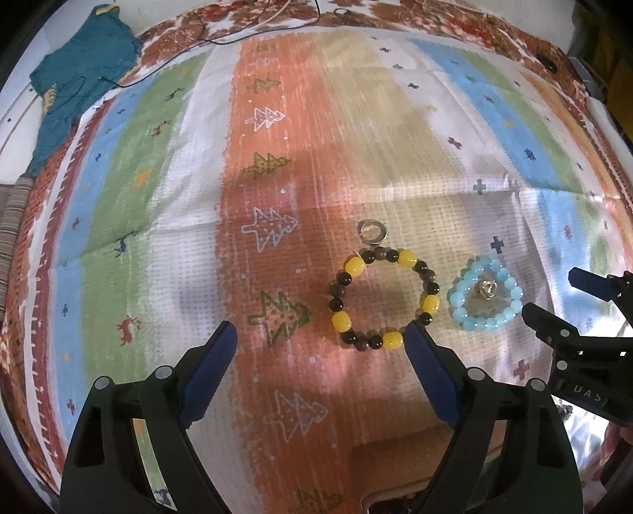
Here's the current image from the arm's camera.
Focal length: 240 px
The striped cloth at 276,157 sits 0.201 metres from the camera.
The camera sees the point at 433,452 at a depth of 0.124 metres.
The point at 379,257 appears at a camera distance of 0.173 metres.
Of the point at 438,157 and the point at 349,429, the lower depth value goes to the point at 349,429.
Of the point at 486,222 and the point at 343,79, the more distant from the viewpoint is the point at 343,79.
